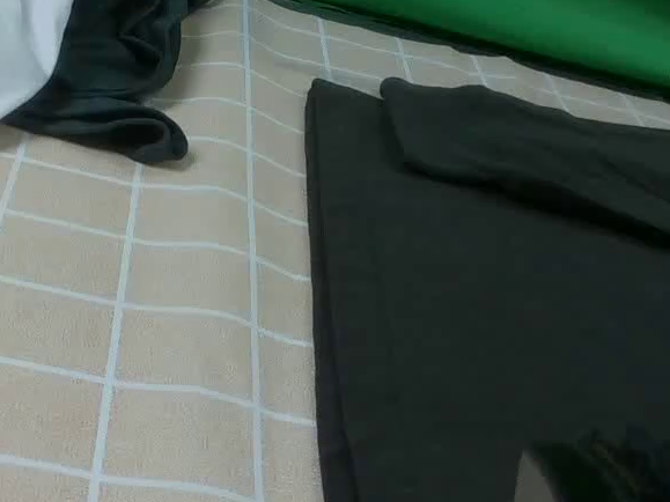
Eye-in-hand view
Between the surface at x=38, y=329 and the surface at x=81, y=41, what's closest to the camera?
[a] the surface at x=38, y=329 [b] the surface at x=81, y=41
a
Need depth of the surface at x=545, y=330 from the camera.
[a] 20.8 centimeters [b] 41.6 centimeters
b
What distance separates the surface at x=38, y=329 from the surface at x=267, y=134?
[a] 30.5 centimeters [b] 17.9 centimeters
b
Straight-line distance, the surface at x=311, y=150 to the surface at x=375, y=423?
[a] 10.2 centimeters [b] 17.3 centimeters [c] 6.0 centimeters [d] 3.5 centimeters
b
Need the closer of the surface at x=311, y=150 and the surface at x=221, y=463 to the camera.
[a] the surface at x=221, y=463 [b] the surface at x=311, y=150
a
